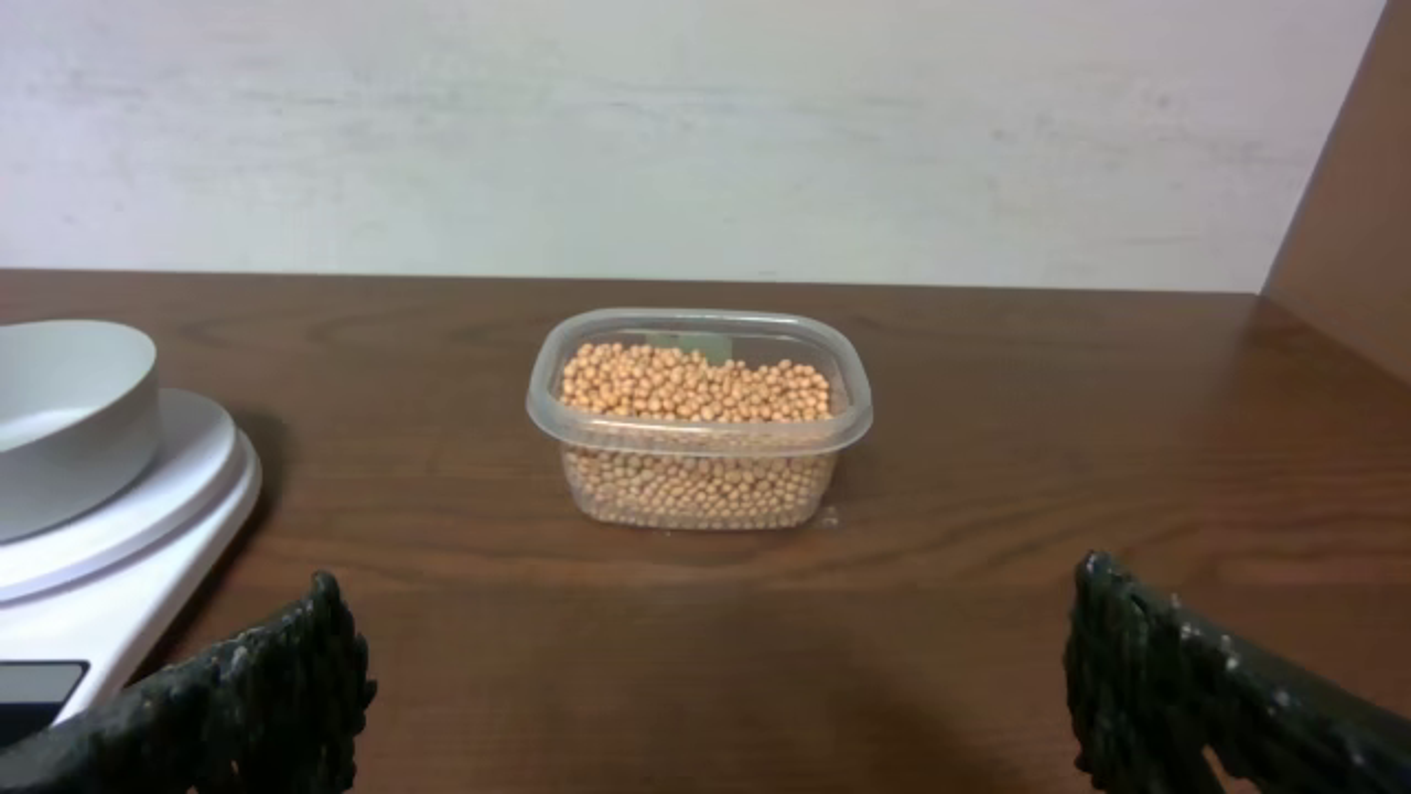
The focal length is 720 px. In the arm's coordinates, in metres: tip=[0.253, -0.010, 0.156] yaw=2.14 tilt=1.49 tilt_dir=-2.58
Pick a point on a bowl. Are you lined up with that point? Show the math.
Bowl: at (80, 422)
Spot straight below the gripper: below the image
Offset right in the image ≈ -0.235 m
Offset up in the image ≈ 0.163 m
Image right, in the arm's axes = (cos(yaw), sin(yaw)) = (cos(2.14), sin(2.14)) = (-0.539, 0.842)
Image up, in the arm's axes = (-sin(yaw), cos(yaw)) = (-0.842, -0.539)
Move = offset right × image right + offset up × image up = -0.235 × (-0.539, 0.842) + 0.163 × (-0.842, -0.539) = (-0.011, -0.286) m
Target = tip + move = (0.253, -0.010) + (-0.011, -0.286) = (0.242, -0.296) m
Length of the move = √((-0.011)² + (-0.286)²) = 0.286 m
Lined up (within 0.02 m)? 0.286 ≥ 0.02, so no
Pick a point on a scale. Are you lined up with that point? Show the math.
Scale: at (100, 574)
Spot straight below the gripper: below the image
Offset right in the image ≈ -0.239 m
Offset up in the image ≈ 0.147 m
Image right, in the arm's axes = (cos(yaw), sin(yaw)) = (cos(2.14), sin(2.14)) = (-0.539, 0.842)
Image up, in the arm's axes = (-sin(yaw), cos(yaw)) = (-0.842, -0.539)
Move = offset right × image right + offset up × image up = -0.239 × (-0.539, 0.842) + 0.147 × (-0.842, -0.539) = (0.005, -0.280) m
Target = tip + move = (0.253, -0.010) + (0.005, -0.280) = (0.258, -0.290) m
Length of the move = √(0.005² + (-0.280)²) = 0.280 m
Lined up (within 0.02 m)? 0.280 ≥ 0.02, so no
